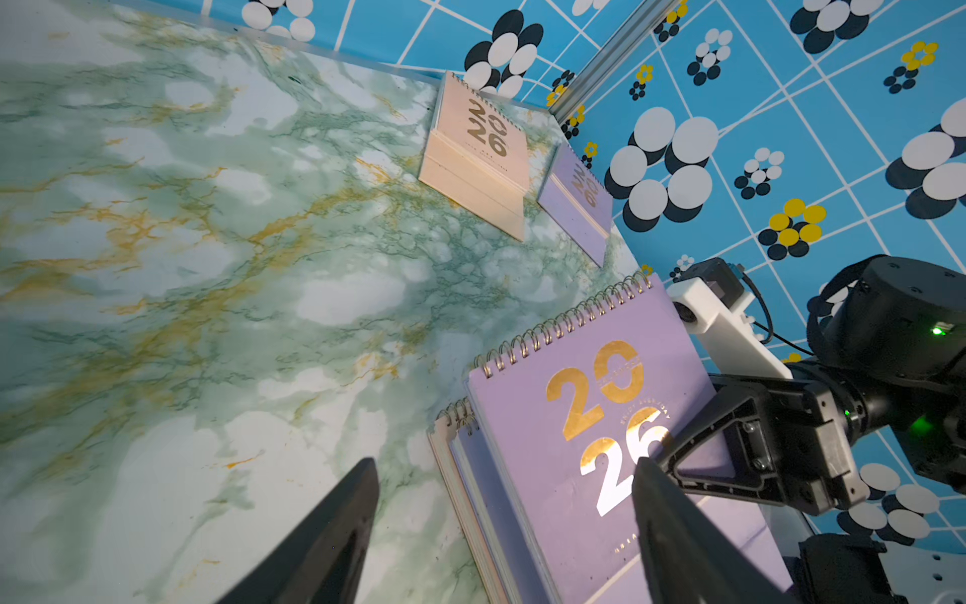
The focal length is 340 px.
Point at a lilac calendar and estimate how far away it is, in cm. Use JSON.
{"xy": [581, 407], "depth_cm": 20.6}
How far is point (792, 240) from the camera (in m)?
0.59
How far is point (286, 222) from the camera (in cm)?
25.3
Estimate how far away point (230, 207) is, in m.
0.23
